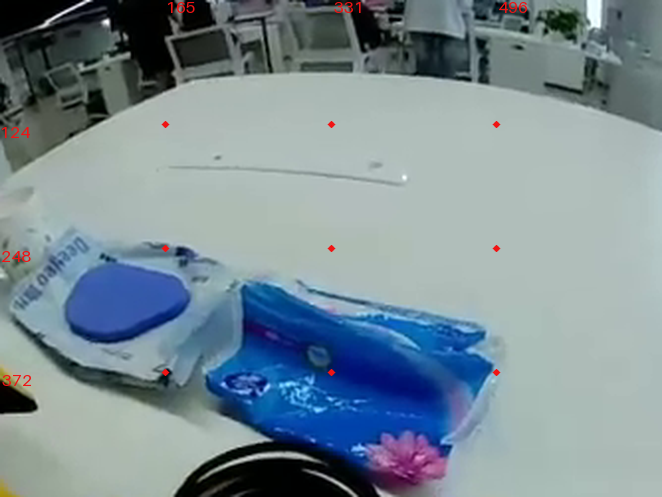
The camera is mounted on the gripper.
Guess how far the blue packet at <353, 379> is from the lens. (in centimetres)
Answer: 20.3 centimeters
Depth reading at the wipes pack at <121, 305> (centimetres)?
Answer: 26.3 centimeters
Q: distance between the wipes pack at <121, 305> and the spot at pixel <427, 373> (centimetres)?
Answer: 20.6 centimeters
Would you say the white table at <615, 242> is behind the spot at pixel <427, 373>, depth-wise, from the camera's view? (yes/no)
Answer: yes
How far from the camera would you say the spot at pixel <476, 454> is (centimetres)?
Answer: 17.5 centimeters
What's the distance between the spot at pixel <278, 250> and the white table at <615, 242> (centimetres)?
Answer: 30.7 centimeters
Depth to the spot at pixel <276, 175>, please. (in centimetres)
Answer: 45.1 centimeters
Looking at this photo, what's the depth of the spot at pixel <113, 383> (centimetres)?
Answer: 21.9 centimeters
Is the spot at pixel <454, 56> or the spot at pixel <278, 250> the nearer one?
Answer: the spot at pixel <278, 250>
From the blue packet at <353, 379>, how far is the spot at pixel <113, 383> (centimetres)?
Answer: 14.5 centimeters
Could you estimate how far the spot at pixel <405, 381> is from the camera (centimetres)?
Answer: 19.3 centimeters
